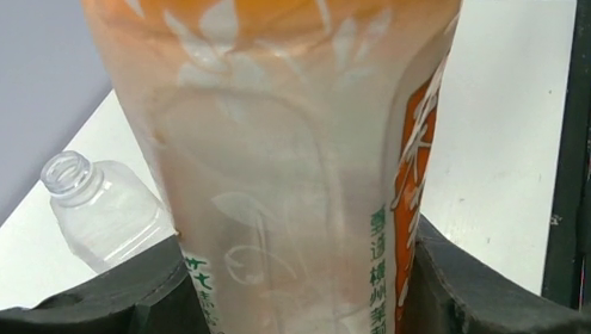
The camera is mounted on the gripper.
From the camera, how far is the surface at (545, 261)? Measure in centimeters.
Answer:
I'd estimate 49.6 cm.
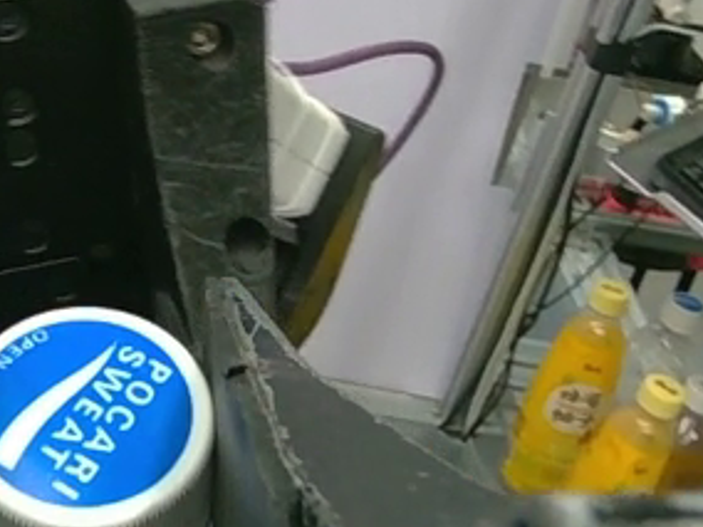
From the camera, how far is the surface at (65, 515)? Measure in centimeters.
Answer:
I'd estimate 10.7 cm.
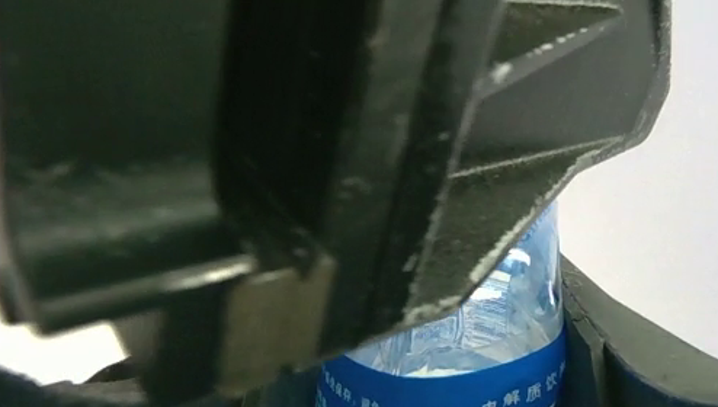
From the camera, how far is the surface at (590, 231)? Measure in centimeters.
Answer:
I'd estimate 83.8 cm.
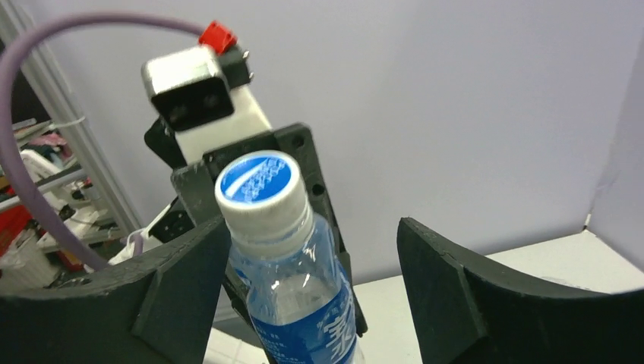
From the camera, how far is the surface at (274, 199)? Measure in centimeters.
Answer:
I'd estimate 10.9 cm.
